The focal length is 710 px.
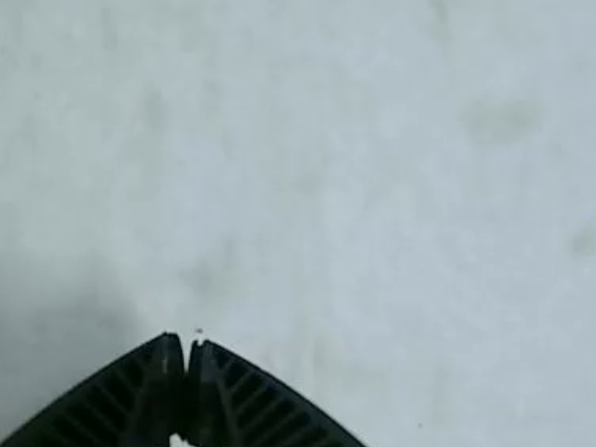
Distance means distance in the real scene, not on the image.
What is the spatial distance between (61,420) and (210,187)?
79 millimetres

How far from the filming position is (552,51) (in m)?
0.207

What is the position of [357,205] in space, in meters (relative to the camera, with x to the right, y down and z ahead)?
(0.015, -0.005, 0.182)

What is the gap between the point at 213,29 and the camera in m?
0.172

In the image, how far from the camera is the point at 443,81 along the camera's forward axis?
0.636 ft

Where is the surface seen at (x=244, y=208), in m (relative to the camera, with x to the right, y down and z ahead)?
(-0.013, -0.004, 0.171)

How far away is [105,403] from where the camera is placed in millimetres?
108

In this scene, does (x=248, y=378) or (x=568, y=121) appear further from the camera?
(x=568, y=121)

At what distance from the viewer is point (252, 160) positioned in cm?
17.3

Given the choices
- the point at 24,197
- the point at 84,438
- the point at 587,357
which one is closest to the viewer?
the point at 84,438

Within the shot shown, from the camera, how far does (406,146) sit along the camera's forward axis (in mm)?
189

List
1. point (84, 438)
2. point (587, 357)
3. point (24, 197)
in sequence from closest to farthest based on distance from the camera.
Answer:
point (84, 438), point (24, 197), point (587, 357)

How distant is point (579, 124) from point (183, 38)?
0.373 ft

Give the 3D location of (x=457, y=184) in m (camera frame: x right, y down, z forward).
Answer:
(0.042, -0.010, 0.193)

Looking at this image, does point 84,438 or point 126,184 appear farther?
point 126,184

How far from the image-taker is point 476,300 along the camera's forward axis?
194 millimetres

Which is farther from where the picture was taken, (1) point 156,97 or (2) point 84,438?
(1) point 156,97

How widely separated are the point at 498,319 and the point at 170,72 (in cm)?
10.7

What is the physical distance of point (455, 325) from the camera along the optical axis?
0.190 meters

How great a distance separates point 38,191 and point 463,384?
0.384ft

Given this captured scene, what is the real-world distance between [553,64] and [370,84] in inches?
2.23

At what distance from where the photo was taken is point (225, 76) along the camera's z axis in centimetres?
17.2

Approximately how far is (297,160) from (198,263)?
0.036 metres
